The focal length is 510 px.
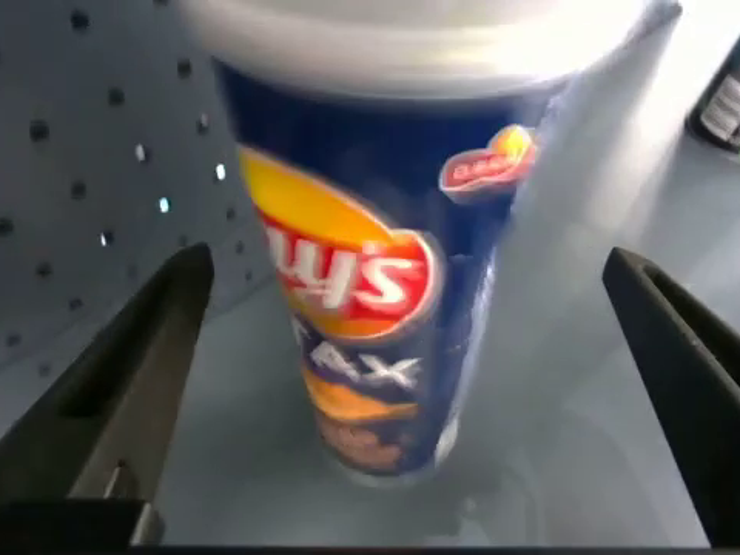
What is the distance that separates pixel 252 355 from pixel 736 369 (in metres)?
0.212

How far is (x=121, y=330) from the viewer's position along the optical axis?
0.309ft

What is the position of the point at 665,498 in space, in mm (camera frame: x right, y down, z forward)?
(125, 94, 208)

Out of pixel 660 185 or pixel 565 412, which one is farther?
pixel 660 185

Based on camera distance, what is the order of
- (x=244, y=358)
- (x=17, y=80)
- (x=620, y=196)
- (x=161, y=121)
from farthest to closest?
(x=620, y=196), (x=244, y=358), (x=161, y=121), (x=17, y=80)

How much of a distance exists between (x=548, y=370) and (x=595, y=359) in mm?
26

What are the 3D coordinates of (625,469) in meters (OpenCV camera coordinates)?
(0.112, 0.084, 0.216)

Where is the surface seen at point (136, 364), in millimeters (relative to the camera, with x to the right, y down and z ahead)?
(-41, 15, 88)

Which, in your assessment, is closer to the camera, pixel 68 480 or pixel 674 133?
pixel 68 480

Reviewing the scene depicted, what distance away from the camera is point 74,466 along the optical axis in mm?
70

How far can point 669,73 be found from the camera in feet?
1.314

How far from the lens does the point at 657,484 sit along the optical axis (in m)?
0.212

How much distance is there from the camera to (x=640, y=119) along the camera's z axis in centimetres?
36.5

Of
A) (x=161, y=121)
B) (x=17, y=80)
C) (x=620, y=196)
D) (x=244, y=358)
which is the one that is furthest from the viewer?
(x=620, y=196)

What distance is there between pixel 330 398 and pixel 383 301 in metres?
0.055

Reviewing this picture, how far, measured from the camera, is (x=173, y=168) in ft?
0.704

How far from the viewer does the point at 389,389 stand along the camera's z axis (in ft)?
0.446

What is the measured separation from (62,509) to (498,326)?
0.226 meters

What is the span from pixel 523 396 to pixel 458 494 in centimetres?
5.6

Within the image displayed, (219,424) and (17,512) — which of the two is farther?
(219,424)

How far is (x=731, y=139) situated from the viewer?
32.2cm

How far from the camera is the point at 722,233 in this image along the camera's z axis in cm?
29.9

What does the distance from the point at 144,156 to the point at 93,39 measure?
0.153 feet
